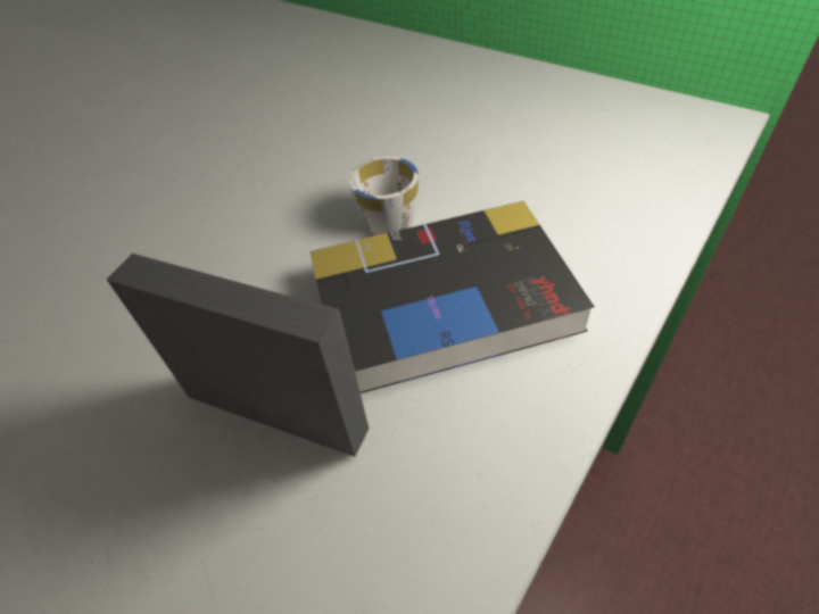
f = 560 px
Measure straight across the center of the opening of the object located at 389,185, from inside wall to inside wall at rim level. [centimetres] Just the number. 6.1
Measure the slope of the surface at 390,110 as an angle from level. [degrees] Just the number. 0
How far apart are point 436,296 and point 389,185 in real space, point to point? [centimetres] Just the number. 17.6
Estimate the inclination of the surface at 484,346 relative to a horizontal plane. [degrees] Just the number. 90
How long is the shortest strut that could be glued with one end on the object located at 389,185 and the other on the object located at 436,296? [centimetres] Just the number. 2.2
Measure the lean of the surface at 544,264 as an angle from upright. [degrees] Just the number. 90
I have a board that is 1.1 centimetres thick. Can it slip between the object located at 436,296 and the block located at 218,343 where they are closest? yes
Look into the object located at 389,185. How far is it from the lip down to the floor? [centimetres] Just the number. 5.5
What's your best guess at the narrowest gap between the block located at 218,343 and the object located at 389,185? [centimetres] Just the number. 20.0
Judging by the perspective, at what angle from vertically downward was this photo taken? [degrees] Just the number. 41
